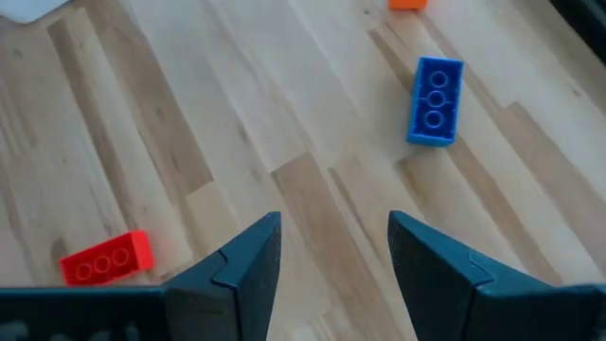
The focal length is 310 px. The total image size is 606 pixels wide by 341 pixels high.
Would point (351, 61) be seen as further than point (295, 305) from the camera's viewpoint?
Yes

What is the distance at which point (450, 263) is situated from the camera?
6.8 cm

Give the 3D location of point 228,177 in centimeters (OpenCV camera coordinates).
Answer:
(-6.9, 0.5, 26.4)

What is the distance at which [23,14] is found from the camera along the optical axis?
0.299 metres

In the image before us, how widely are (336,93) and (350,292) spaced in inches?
6.46

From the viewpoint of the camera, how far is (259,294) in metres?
0.077

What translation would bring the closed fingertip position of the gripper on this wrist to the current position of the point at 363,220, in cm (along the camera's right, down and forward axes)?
(3.3, 2.1, 13.9)

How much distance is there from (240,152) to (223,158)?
0.053 feet

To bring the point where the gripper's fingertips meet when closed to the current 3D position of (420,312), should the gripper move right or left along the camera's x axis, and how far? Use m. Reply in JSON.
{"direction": "right", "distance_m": 0.019}

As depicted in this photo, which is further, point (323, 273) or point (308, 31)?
point (308, 31)

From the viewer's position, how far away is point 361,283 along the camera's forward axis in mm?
238

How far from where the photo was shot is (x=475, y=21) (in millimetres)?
262

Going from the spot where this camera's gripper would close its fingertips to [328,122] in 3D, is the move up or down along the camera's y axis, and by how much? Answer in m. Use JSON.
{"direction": "up", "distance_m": 0.060}

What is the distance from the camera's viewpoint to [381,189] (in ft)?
0.821

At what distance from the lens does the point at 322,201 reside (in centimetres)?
25.4

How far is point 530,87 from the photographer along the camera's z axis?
9.74 inches

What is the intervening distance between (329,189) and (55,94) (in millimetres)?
282

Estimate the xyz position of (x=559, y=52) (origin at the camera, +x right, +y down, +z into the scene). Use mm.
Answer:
(206, -98, 250)

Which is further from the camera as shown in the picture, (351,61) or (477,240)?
(351,61)

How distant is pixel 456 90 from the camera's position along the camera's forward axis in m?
0.230

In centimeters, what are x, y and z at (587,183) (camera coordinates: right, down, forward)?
(21.1, 0.9, 23.0)

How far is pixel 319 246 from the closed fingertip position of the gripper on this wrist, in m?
0.145

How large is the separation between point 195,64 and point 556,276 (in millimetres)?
341

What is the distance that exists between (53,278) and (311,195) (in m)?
0.238

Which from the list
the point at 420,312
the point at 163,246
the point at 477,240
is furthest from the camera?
the point at 163,246

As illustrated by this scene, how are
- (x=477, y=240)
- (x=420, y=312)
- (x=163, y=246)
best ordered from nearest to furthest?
(x=420, y=312) < (x=477, y=240) < (x=163, y=246)

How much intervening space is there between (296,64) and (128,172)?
0.180 metres
